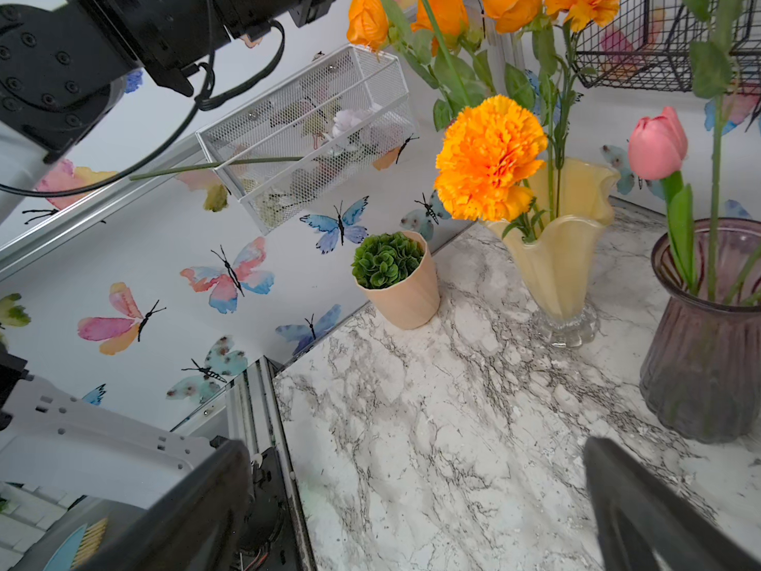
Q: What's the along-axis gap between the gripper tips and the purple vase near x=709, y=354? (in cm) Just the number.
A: 17.3
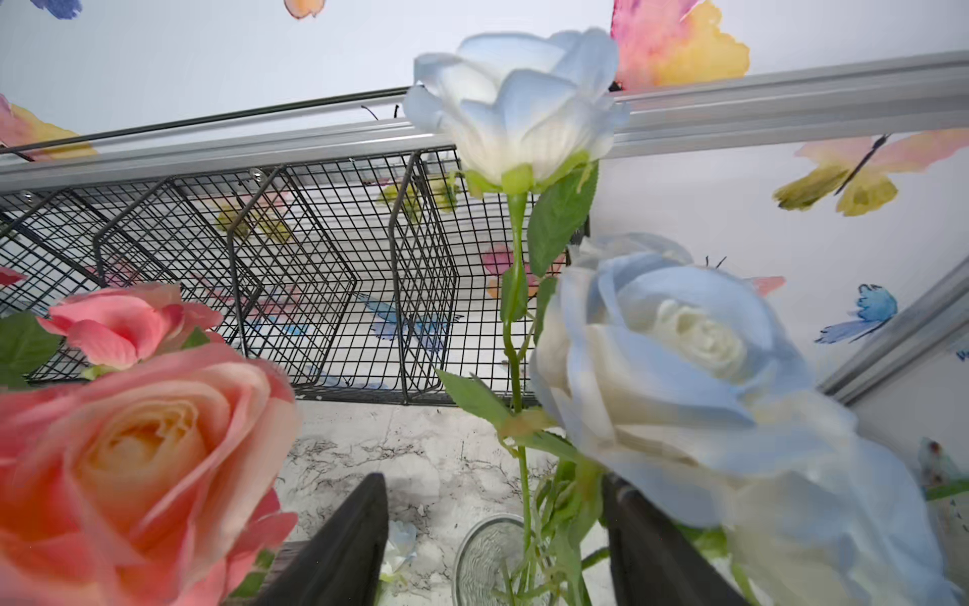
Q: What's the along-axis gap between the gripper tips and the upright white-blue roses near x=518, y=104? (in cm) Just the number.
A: 6.4
